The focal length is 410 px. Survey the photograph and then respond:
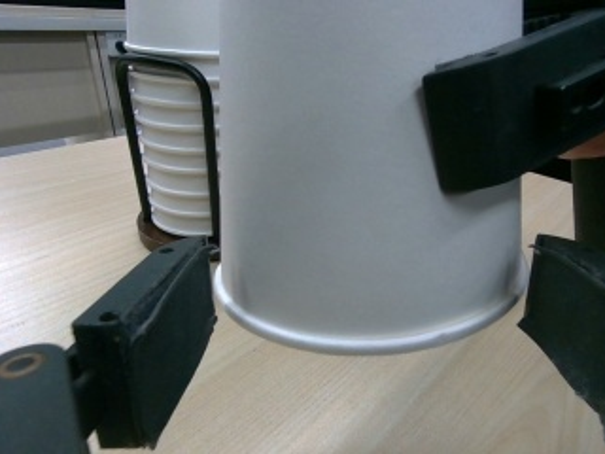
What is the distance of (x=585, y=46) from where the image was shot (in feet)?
0.256

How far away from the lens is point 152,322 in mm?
72

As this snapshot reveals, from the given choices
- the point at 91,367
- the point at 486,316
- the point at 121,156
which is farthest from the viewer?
the point at 121,156

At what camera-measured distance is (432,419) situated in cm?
17.8

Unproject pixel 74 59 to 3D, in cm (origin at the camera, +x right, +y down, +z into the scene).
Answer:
(-79.5, -58.8, 149.5)

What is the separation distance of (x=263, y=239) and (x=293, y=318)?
0.060 ft

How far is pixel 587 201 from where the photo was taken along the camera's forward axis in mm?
144

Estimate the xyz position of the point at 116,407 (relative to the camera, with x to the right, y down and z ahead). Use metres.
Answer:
(-0.030, 0.029, 0.068)

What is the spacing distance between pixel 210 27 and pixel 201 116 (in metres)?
0.050

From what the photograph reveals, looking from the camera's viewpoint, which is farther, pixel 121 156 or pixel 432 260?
pixel 121 156

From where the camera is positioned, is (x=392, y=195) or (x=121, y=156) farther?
(x=121, y=156)

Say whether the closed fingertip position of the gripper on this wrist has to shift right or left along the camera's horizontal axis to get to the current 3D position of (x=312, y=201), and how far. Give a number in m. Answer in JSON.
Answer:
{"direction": "left", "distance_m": 0.018}

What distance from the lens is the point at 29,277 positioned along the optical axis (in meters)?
0.272

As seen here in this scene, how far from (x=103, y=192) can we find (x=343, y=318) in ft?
1.179

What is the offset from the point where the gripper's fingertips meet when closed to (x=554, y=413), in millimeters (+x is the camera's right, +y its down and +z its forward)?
(97, 80, 68)

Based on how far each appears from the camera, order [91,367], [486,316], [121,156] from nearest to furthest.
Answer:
[91,367] < [486,316] < [121,156]

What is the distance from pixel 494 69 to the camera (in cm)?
6.8

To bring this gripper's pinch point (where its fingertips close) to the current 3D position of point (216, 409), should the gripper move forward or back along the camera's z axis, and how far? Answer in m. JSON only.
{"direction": "forward", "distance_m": 0.074}

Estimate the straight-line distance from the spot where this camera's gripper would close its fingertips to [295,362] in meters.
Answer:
0.118

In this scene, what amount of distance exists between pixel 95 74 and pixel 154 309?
174.2 centimetres

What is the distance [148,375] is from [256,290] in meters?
0.030

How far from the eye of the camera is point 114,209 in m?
0.356

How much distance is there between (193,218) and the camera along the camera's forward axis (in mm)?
282

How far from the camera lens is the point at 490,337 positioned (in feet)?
0.731

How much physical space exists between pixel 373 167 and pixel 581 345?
2.08 inches

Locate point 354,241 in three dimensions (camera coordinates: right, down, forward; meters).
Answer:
(0.010, 0.003, 0.081)
